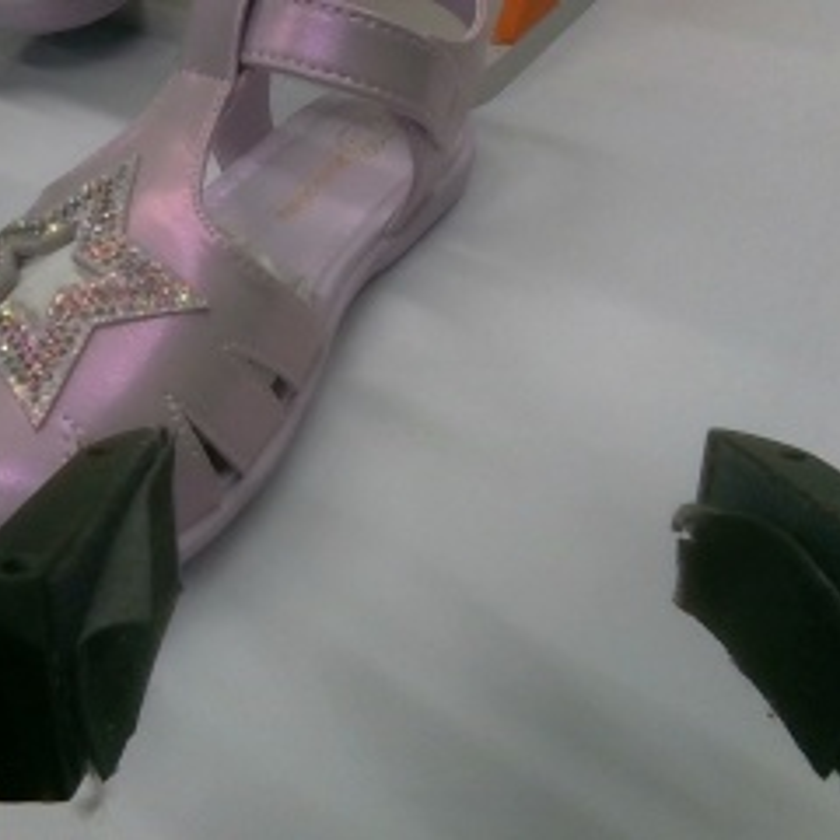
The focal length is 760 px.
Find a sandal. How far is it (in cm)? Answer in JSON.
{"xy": [190, 257], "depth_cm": 12.9}
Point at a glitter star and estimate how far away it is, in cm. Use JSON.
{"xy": [124, 288], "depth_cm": 12.4}
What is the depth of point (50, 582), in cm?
6.3
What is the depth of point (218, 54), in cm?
13.9
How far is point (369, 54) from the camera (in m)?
0.144
